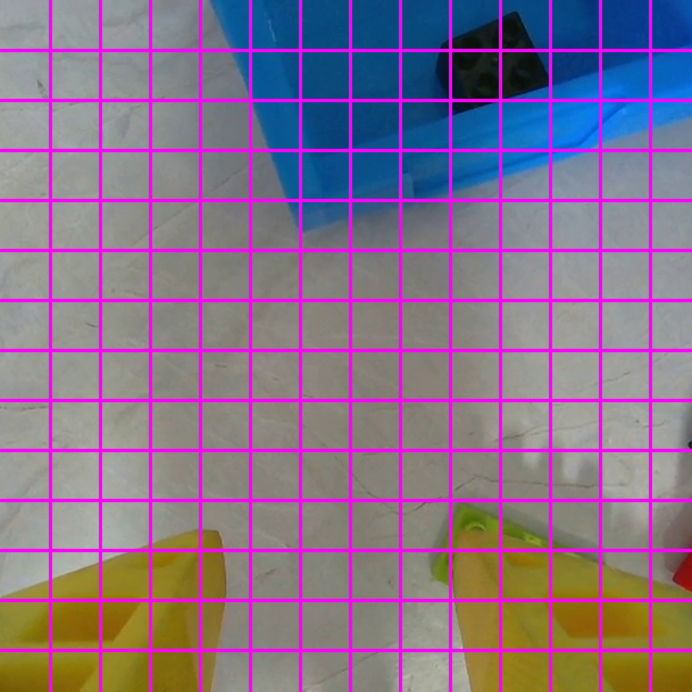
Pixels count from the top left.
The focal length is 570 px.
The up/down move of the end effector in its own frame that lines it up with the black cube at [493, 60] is 3 inches up.
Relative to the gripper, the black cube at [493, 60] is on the right.
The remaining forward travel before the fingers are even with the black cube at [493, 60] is 7 inches.
